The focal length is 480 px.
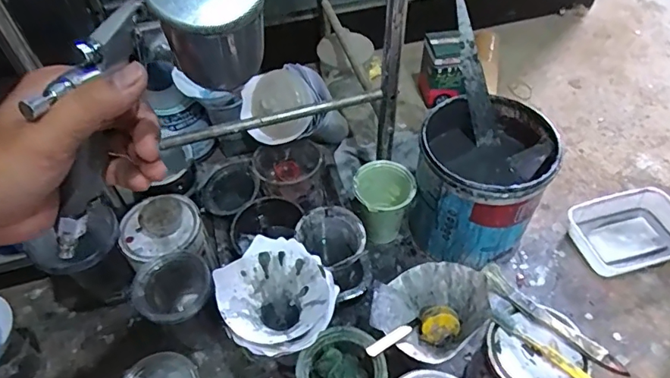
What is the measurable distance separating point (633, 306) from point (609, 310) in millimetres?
34

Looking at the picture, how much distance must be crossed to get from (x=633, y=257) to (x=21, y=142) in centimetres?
77.5

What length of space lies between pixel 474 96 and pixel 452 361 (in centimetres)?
36.0

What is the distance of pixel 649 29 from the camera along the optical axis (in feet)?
3.415

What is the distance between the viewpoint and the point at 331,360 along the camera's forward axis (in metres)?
0.513

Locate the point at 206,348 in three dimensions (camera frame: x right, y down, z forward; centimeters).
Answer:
(-17.9, 22.1, 66.9)

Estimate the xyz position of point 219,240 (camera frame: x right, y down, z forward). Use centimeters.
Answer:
(-17.5, 7.8, 72.6)

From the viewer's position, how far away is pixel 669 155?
832mm

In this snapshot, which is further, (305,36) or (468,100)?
(305,36)

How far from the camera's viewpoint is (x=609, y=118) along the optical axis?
887 mm

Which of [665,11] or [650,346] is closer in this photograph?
[650,346]

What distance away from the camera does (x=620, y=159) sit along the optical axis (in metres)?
0.833

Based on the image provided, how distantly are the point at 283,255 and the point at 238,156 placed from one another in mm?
308

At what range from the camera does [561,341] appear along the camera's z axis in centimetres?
52.1

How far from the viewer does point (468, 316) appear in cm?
55.4

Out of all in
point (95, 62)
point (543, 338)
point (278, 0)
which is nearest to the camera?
point (95, 62)

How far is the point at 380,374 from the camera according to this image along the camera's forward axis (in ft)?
1.559

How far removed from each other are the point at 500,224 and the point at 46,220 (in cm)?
51.4

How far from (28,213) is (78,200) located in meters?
0.030

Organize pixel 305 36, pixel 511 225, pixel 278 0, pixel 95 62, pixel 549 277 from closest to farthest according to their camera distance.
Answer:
pixel 95 62
pixel 511 225
pixel 549 277
pixel 278 0
pixel 305 36

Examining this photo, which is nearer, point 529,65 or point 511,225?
point 511,225

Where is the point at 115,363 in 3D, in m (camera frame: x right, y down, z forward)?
(-0.298, 0.238, 0.652)

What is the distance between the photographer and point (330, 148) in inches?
33.62
